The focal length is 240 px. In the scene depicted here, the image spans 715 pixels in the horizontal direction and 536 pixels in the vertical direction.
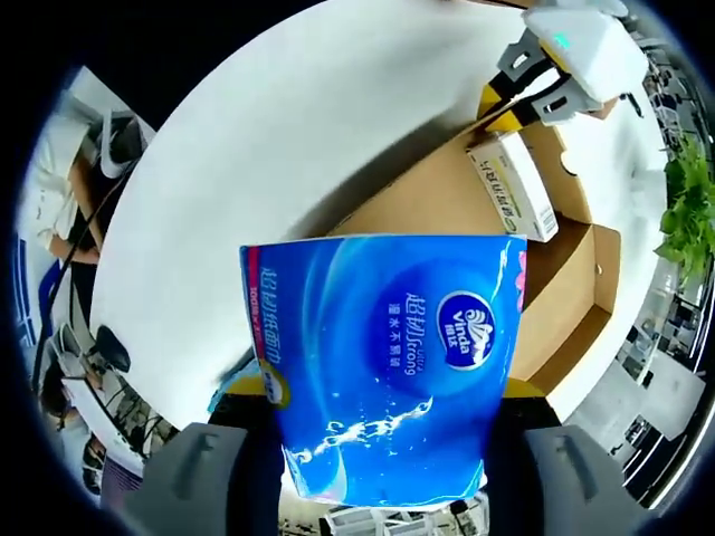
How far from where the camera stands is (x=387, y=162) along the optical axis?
217 mm

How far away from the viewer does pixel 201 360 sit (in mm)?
237

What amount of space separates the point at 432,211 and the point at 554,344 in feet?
0.783

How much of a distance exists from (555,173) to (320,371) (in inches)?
10.85

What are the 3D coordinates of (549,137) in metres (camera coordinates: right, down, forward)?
(0.172, -0.134, 0.154)

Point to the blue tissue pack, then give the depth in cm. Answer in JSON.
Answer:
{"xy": [385, 363], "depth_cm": 6.0}

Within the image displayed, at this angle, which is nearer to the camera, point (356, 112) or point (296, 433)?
point (296, 433)

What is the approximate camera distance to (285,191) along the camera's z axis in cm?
20.8

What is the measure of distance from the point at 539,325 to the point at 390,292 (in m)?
0.226

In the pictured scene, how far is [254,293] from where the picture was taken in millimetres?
62

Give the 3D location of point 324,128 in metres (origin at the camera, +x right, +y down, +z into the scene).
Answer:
(-0.049, -0.143, 0.198)

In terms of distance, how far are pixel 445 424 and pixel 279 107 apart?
0.905 feet

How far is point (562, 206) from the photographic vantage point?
0.199 meters

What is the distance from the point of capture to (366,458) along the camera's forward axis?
0.203 ft

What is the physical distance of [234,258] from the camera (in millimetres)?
215

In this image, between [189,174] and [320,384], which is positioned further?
[189,174]

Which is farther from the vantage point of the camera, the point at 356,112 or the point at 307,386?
the point at 356,112

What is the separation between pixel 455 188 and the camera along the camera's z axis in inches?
9.07
